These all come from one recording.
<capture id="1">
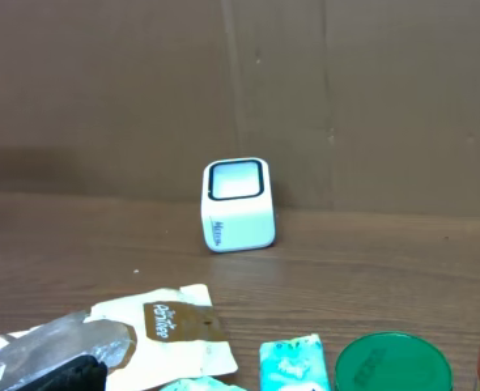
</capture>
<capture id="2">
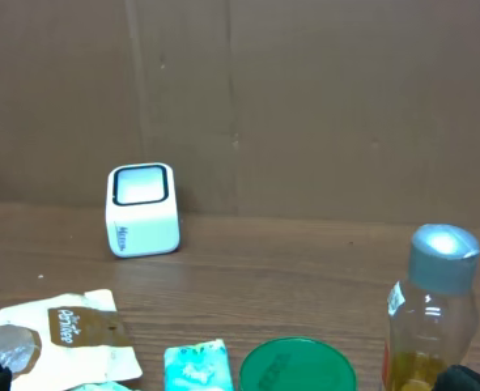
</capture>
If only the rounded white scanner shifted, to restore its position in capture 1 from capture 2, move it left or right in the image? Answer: right
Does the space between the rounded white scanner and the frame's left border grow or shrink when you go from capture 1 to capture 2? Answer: shrink
